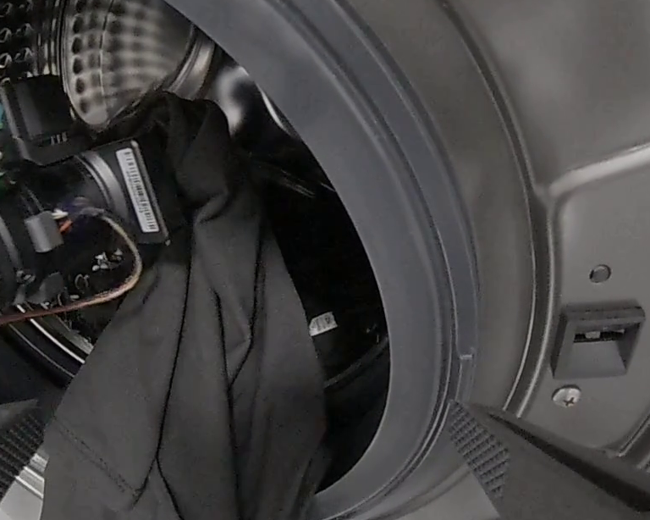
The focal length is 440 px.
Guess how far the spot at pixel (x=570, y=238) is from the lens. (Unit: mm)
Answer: about 98 millimeters
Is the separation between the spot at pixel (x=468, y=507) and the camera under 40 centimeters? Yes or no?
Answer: yes
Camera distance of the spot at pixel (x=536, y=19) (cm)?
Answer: about 7.3 centimeters
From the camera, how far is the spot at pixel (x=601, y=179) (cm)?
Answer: about 8.9 centimeters
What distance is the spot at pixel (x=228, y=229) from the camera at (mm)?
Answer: about 204 millimeters
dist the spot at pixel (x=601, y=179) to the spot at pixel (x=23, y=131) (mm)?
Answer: about 204 millimeters
